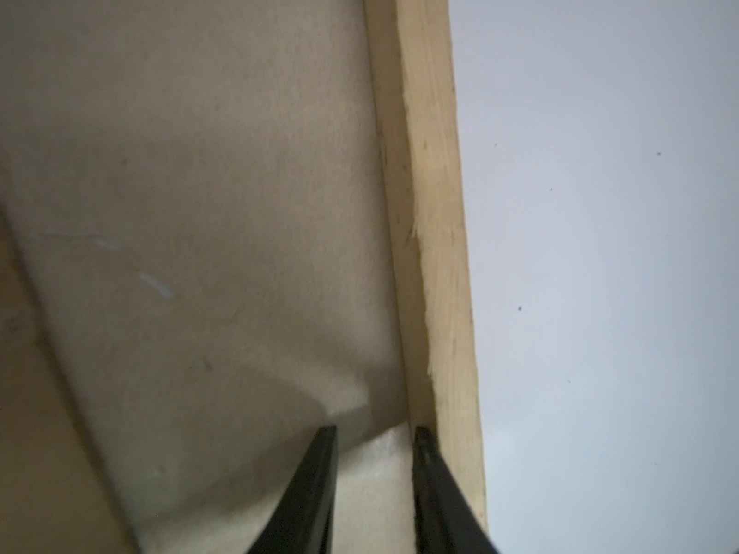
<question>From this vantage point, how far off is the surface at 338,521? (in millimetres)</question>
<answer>That's 104 millimetres.</answer>
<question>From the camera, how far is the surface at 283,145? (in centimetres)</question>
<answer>Roughly 8.5 centimetres.</answer>
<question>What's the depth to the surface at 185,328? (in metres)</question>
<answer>Roughly 0.084 metres.</answer>
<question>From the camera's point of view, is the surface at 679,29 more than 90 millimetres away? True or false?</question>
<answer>True</answer>
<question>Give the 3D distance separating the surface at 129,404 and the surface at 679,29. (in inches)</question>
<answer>Estimated: 9.3 inches.</answer>
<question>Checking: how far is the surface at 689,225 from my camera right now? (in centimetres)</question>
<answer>Roughly 14.2 centimetres.</answer>
